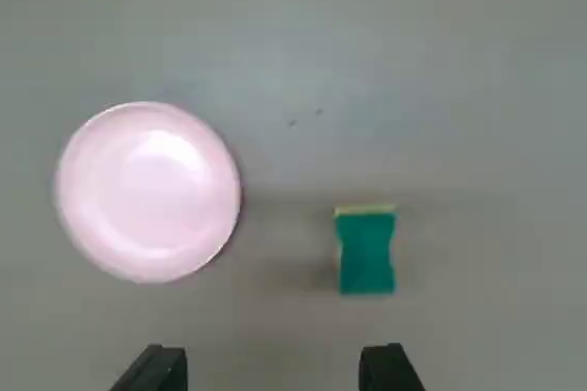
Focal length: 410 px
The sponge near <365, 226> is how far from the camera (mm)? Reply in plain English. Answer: The depth of the sponge near <365, 226> is 464 mm.
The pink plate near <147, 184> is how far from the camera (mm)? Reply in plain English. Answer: The depth of the pink plate near <147, 184> is 465 mm.
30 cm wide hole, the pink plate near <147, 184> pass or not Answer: yes
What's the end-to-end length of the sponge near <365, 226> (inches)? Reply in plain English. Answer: From one end to the other, the sponge near <365, 226> is roughly 4.1 in.
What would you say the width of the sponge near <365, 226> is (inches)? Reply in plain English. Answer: The width across the sponge near <365, 226> works out to 2.2 in.
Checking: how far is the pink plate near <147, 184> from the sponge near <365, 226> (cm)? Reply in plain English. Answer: A straight line from the pink plate near <147, 184> to the sponge near <365, 226> would be 25.4 cm long.
